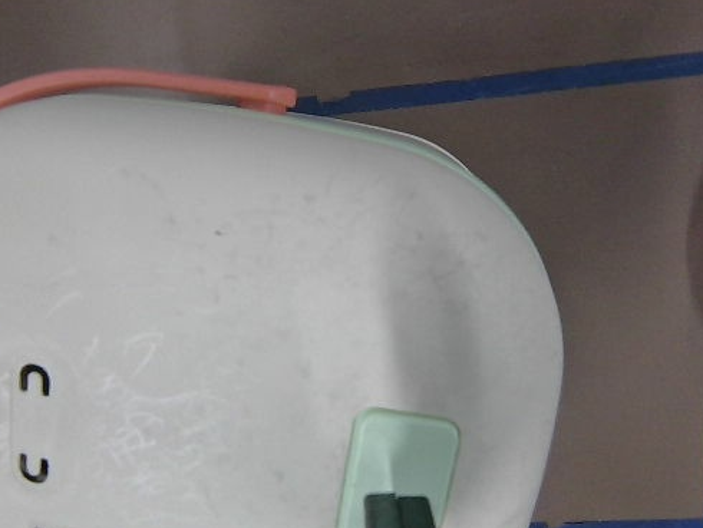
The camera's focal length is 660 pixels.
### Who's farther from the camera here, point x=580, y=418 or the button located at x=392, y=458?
point x=580, y=418

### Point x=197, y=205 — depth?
approximately 153mm

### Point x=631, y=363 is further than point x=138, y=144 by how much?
approximately 176mm

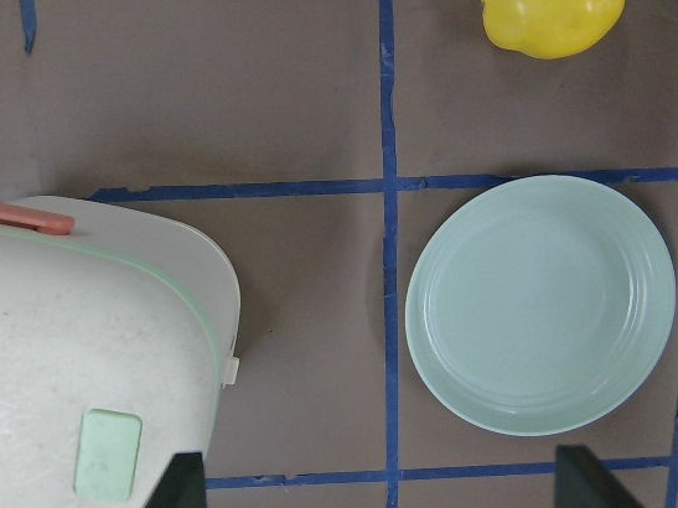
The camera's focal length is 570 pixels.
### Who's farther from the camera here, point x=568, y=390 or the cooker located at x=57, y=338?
point x=568, y=390

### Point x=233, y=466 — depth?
approximately 466mm

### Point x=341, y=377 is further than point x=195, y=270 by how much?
approximately 136mm

